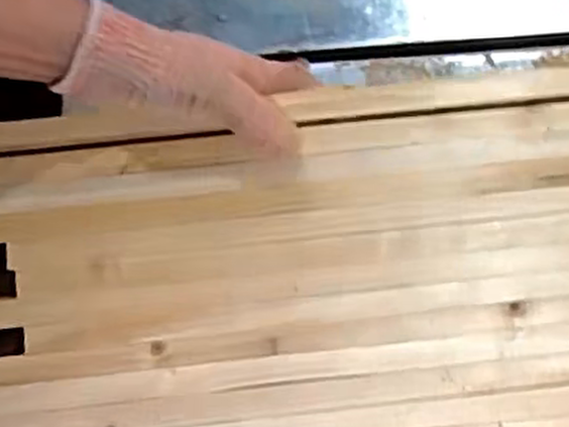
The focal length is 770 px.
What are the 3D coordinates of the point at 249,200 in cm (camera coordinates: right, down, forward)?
(-2.2, -0.9, 51.1)

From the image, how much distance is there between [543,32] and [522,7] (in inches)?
1.07

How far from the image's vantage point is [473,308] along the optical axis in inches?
19.66

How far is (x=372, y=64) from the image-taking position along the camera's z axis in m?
0.62

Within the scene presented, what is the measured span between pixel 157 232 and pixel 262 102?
0.11 m

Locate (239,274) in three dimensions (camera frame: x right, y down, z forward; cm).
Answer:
(-2.8, 3.9, 51.5)

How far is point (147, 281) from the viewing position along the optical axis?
0.52 m

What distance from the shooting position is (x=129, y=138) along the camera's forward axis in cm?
51.6

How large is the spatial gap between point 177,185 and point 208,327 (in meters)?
0.09

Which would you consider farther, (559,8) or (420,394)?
(559,8)

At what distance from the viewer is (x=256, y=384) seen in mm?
507

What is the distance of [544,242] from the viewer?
0.50m

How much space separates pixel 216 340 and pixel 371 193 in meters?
0.14

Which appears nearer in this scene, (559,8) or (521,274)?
(521,274)

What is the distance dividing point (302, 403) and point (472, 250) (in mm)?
147

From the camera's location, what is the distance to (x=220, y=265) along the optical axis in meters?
0.52

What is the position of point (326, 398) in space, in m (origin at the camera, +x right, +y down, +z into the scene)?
(0.028, 0.118, 0.501)

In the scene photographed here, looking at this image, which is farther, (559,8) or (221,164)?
(559,8)

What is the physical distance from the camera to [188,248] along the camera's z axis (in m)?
0.52

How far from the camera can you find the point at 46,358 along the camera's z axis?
52.8 centimetres

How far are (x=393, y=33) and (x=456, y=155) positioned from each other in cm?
15.5
